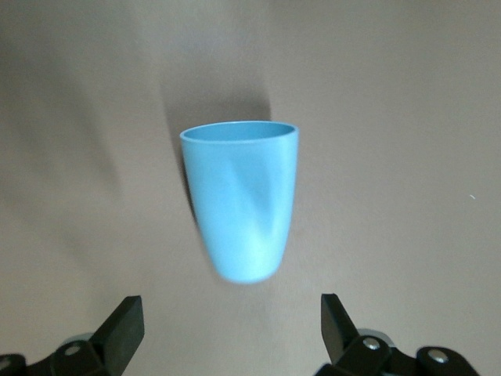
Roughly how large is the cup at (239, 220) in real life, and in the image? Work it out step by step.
Real size ≈ 12.6 cm
Opposite edges: (239, 121), (239, 282)
Size in the image = 282 − 121 = 161 px
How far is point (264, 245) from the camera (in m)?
0.226
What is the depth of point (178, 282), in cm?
26.5
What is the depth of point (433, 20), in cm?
23.7
